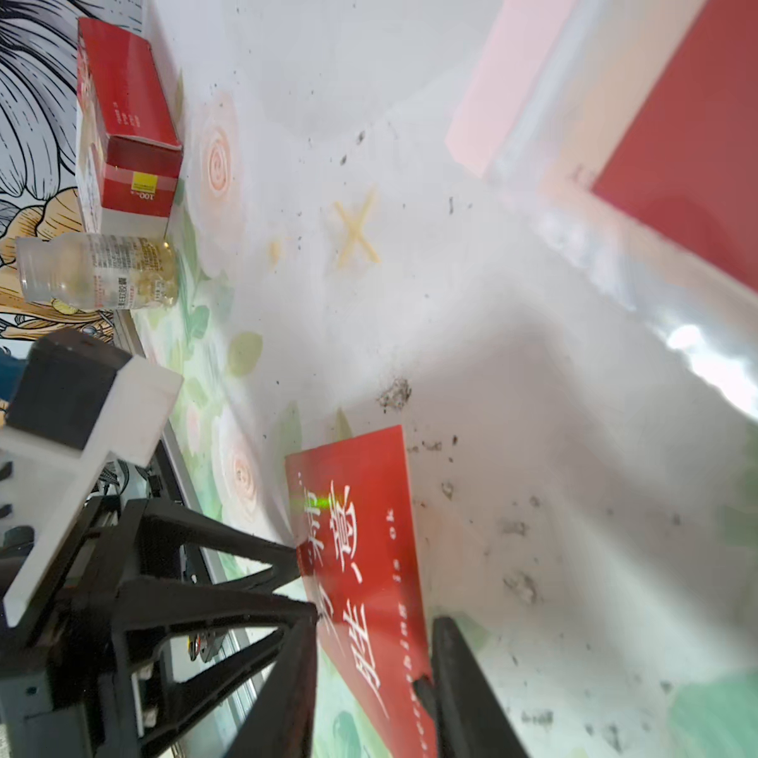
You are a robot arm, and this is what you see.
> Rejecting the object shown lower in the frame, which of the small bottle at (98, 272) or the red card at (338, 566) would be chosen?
The small bottle
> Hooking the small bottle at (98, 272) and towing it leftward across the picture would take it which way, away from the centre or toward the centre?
Away from the centre
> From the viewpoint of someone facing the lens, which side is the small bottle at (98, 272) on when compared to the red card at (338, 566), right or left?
Right
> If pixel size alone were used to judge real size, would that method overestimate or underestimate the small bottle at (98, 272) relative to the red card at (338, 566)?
Underestimate
